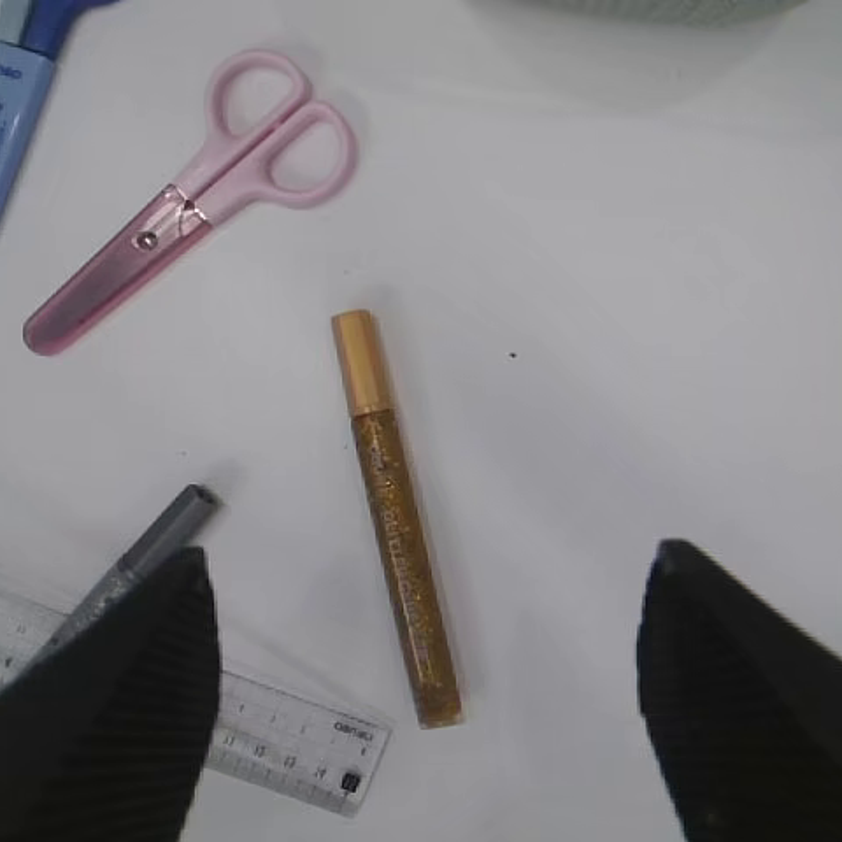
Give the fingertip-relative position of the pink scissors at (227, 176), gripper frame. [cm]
Left by 5.9cm, up by 2.2cm, forward by 17.8cm
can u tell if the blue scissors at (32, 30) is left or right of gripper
Left
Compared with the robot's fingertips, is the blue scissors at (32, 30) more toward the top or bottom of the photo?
Top
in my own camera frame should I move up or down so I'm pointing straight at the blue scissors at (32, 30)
Up
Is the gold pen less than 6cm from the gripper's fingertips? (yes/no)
No
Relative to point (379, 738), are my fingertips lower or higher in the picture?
Higher
